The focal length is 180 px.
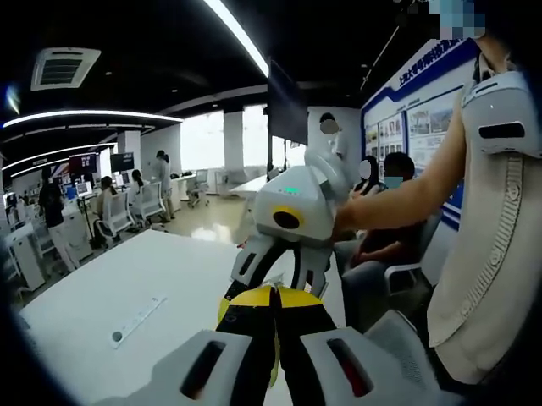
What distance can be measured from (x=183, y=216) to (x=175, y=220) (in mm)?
265

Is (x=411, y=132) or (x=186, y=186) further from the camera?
(x=186, y=186)

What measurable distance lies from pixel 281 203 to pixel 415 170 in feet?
7.660

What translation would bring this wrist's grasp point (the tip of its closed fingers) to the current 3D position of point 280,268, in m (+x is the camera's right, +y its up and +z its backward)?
(0.027, -0.210, -0.555)

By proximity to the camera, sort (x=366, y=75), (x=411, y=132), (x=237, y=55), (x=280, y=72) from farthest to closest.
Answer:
(x=366, y=75), (x=237, y=55), (x=411, y=132), (x=280, y=72)

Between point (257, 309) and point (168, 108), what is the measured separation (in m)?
5.765

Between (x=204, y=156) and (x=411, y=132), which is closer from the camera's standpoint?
(x=411, y=132)

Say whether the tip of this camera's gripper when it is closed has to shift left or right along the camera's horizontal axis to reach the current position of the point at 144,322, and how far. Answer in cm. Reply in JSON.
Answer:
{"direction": "left", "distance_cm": 38.9}

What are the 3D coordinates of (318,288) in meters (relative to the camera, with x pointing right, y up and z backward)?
(0.042, -0.081, -0.154)

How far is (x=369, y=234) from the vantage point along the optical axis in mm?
1131

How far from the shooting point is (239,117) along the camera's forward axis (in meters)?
4.827

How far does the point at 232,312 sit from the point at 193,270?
0.688 metres

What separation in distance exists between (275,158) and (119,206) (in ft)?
12.957

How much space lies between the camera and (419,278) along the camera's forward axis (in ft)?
2.774

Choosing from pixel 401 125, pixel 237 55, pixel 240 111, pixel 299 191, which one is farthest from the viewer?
pixel 240 111

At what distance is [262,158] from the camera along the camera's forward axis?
16.231 ft

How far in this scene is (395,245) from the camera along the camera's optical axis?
0.860 metres

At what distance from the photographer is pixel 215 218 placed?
11.659 ft

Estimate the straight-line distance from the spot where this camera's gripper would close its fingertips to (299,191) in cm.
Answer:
6.5

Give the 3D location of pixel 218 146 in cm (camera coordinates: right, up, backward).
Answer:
(-167.6, 169.4, -505.9)

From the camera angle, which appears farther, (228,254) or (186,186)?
(186,186)

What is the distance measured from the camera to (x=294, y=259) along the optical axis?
29.35 inches

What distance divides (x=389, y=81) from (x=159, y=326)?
3558 mm

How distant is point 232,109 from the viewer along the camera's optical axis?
4772 millimetres

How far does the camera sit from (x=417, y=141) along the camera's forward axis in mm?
1561

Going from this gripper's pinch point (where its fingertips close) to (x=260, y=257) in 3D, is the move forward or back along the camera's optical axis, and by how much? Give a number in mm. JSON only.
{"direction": "forward", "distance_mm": 54}

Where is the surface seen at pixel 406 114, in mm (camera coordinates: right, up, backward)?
(1773, 1181, -1693)
